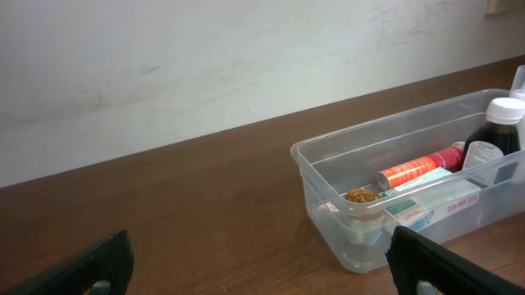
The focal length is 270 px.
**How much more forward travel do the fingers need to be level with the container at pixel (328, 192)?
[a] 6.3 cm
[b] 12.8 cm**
b

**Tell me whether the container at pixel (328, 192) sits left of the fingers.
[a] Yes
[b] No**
b

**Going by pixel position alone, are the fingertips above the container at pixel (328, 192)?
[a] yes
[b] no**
b

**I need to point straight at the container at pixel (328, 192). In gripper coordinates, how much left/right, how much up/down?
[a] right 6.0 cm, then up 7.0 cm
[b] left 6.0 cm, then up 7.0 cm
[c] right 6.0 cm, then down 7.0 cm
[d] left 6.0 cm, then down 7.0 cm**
c

